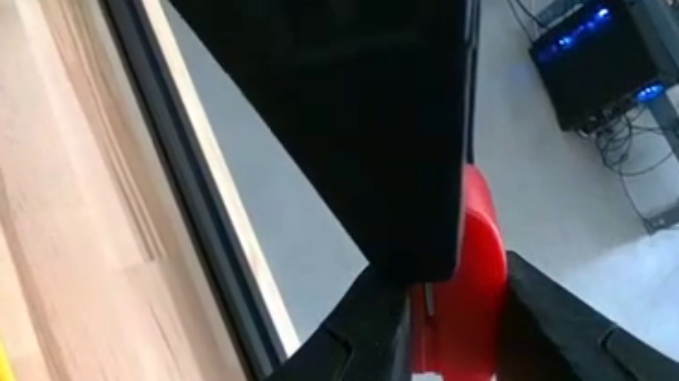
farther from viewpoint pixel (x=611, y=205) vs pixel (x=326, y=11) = pixel (x=611, y=205)
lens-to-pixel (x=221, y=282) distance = 36.8 centimeters
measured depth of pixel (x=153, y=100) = 39.2 centimeters
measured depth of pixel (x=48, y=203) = 34.2 centimeters
